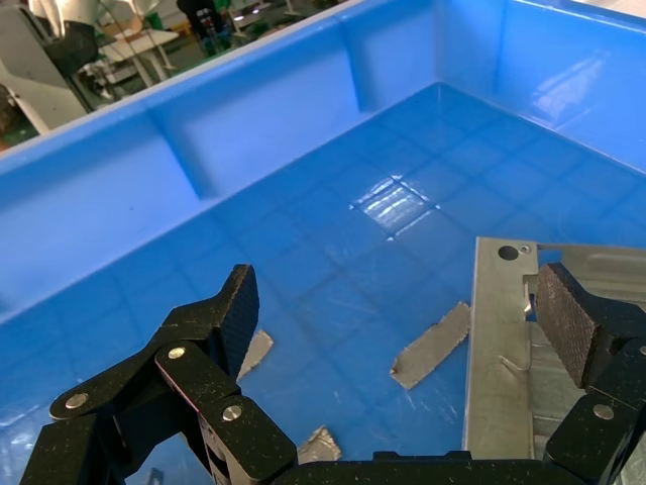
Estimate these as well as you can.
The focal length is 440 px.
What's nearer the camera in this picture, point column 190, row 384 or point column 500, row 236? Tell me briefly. Point column 190, row 384 is closer.
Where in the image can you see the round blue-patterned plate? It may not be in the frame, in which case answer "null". null
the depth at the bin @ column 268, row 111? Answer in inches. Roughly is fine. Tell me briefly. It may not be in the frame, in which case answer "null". Depth: 10in.
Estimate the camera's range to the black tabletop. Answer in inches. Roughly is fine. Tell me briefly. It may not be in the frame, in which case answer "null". null
